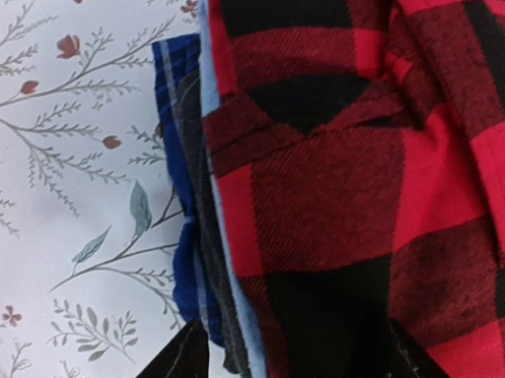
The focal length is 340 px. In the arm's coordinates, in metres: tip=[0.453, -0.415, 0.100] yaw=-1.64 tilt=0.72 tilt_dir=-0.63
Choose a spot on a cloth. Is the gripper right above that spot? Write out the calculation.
Cloth: at (403, 179)
Going straight down, the gripper lands at: (292, 335)
Offset right in the image ≈ 0.020 m
Offset up in the image ≈ 0.046 m
Image right, in the arm's axes = (cos(yaw), sin(yaw)) = (cos(-1.64), sin(-1.64)) = (-0.069, -0.998)
Image up, in the arm's axes = (-sin(yaw), cos(yaw)) = (0.998, -0.069)
Move = offset right * image right + offset up * image up = 0.020 * (-0.069, -0.998) + 0.046 * (0.998, -0.069) = (0.045, -0.023) m
Goal = tip + move = (0.453, -0.415) + (0.045, -0.023) = (0.498, -0.438) m
Distance to move = sqrt(0.045^2 + (-0.023)^2) = 0.051 m
Lined up (within 0.02 m)? 0.051 >= 0.02, so no
